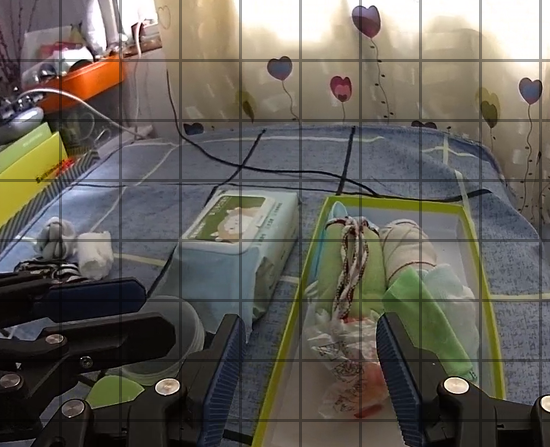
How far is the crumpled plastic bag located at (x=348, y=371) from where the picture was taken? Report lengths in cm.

19.2

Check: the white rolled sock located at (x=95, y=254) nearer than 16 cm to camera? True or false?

false

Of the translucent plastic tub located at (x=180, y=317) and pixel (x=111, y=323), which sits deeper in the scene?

translucent plastic tub located at (x=180, y=317)

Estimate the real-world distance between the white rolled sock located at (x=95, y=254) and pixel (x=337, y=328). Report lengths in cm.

27.8

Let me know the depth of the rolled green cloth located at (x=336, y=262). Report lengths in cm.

26.1

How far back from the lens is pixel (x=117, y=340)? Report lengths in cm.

10.9

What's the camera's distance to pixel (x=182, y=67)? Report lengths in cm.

60.2

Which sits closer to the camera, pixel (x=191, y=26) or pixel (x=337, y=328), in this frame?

pixel (x=337, y=328)

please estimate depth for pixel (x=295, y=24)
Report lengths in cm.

52.6

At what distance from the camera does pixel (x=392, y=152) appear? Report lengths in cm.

47.9

